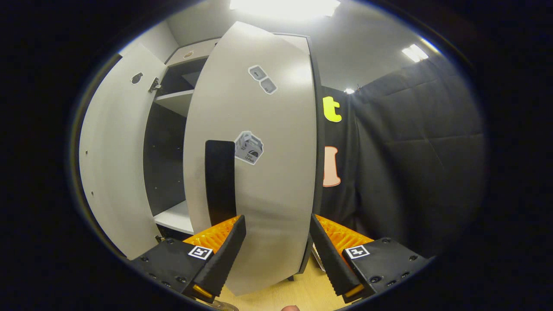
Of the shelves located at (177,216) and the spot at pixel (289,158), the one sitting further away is the shelves located at (177,216).
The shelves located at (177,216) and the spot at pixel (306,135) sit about 521 mm from each other.
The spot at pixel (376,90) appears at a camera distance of 737 mm.
